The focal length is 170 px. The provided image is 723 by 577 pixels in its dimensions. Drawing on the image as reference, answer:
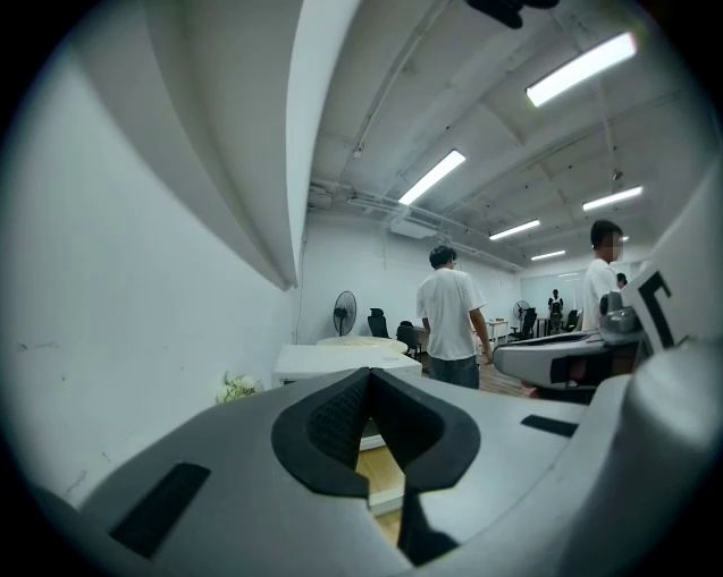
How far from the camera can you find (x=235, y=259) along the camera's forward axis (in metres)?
0.51

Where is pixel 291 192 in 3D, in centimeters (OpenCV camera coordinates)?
(-22.8, -31.0, 48.7)

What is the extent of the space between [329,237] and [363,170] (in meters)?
1.51

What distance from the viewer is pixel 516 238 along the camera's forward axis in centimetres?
420.5

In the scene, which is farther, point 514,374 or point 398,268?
point 398,268

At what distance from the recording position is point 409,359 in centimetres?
52.5

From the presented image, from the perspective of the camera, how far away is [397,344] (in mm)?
1941

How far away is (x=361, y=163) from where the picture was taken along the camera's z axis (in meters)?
2.22

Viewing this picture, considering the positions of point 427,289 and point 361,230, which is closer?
point 427,289

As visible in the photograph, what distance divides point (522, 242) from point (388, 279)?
16.325ft

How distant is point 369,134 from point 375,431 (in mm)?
2671

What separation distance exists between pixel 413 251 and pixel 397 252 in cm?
46.8

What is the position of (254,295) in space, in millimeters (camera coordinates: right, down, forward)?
(-545, 36, 796)

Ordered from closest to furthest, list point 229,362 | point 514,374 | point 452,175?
1. point 514,374
2. point 229,362
3. point 452,175

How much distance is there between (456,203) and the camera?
124.04 inches

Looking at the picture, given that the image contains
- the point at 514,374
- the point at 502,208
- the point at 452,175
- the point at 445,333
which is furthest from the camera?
the point at 502,208

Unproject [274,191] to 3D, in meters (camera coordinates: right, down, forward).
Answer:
(-0.244, -0.271, 0.409)

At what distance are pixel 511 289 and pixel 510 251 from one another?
5.060 ft

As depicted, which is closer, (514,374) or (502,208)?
(514,374)

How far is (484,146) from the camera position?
1.66 m

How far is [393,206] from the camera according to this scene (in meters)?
3.24

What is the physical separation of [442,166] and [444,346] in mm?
2016

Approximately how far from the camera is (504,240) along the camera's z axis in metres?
4.49
